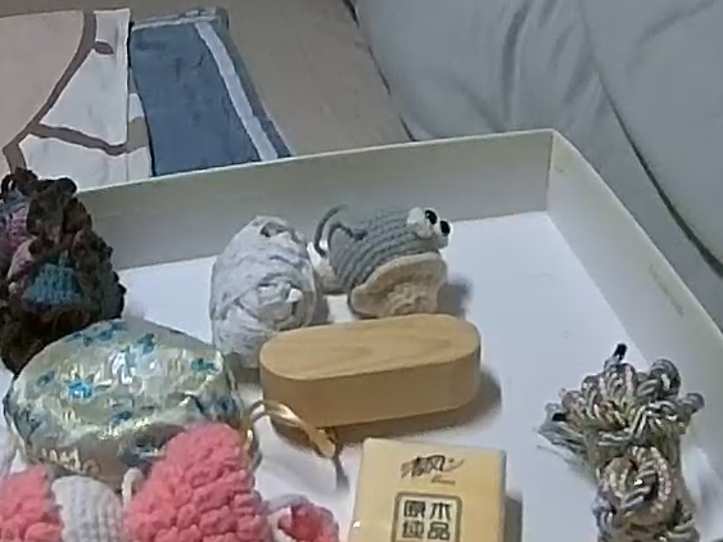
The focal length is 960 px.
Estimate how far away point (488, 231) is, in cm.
50.8
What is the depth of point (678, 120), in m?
0.43
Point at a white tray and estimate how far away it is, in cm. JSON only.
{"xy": [552, 269], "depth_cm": 48.3}
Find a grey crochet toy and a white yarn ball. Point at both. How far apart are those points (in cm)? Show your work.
Grey crochet toy: pixel (382, 257), depth ≈ 42.4 cm
White yarn ball: pixel (260, 292), depth ≈ 40.6 cm
Difference in the image plane ≈ 5.5 cm
Depth difference = 42.4 − 40.6 = 1.8 cm
Total distance = √(difference in the image plane² + depth difference²) = √(5.5² + 1.8²) = 5.8 cm
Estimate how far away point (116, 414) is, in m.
0.36
